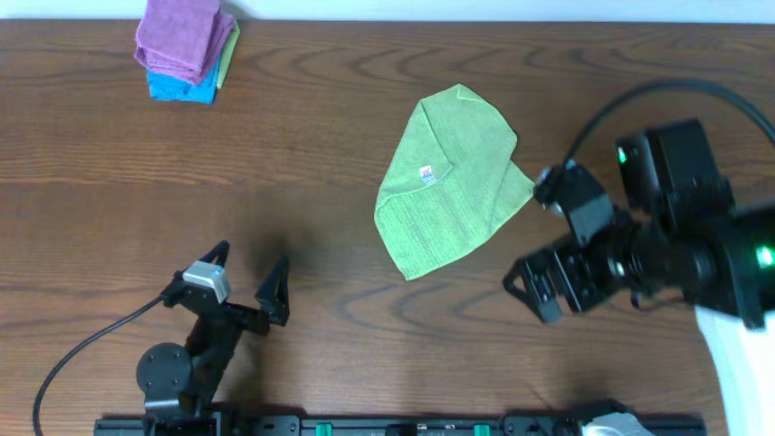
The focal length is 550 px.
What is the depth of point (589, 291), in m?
0.506
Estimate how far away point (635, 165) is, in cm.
43.6
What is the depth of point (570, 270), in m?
0.501
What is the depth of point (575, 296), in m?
0.499
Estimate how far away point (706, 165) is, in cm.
40.9
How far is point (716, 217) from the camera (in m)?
0.361
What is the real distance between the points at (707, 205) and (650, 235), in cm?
5.0
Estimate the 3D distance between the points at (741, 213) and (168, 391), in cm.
52.7
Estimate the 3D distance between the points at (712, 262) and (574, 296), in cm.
15.7
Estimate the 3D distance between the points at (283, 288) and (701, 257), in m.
0.492
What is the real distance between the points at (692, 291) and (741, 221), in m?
0.061
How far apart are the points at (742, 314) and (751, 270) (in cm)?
2.8
